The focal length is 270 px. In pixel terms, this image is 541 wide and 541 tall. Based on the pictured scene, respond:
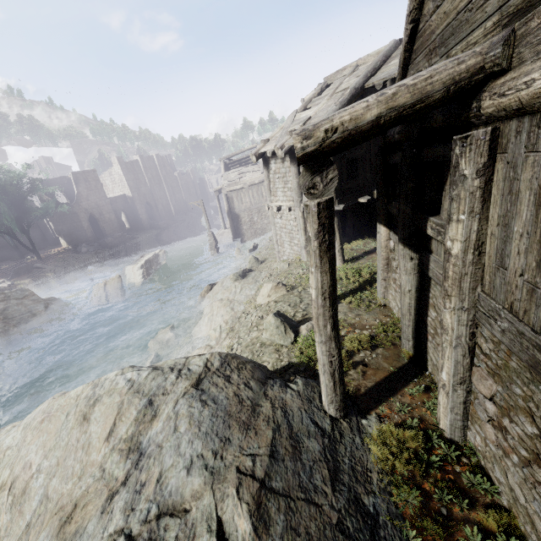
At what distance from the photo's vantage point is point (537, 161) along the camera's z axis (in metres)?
2.54

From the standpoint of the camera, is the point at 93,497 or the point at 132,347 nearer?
the point at 93,497

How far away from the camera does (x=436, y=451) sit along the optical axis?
435cm

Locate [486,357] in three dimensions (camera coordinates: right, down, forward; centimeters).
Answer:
(292, 117, 366)

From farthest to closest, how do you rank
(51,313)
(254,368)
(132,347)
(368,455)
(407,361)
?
(51,313)
(132,347)
(407,361)
(254,368)
(368,455)

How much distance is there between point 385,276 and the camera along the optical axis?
28.2 feet

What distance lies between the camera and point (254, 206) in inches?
1184

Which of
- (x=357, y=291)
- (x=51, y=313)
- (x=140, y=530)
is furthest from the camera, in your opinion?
(x=51, y=313)

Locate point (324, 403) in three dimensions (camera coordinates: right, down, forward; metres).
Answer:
(1.01, 2.50, 5.08)

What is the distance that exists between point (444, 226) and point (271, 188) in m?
12.0

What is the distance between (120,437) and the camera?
404 cm

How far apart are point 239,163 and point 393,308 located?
31.0 meters

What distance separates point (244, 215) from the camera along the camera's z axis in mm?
30578

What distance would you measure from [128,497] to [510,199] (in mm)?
5699

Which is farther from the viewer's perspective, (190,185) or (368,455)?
(190,185)

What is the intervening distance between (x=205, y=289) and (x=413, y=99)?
1430cm

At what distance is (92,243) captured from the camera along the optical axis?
131 ft

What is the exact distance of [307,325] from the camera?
26.6 feet

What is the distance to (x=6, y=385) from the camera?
13.8 meters

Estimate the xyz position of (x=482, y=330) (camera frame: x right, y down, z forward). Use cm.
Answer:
(291, 83, 372)

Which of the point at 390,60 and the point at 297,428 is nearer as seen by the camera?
the point at 297,428

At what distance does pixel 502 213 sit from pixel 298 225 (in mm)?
11147

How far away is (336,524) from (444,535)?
135 centimetres
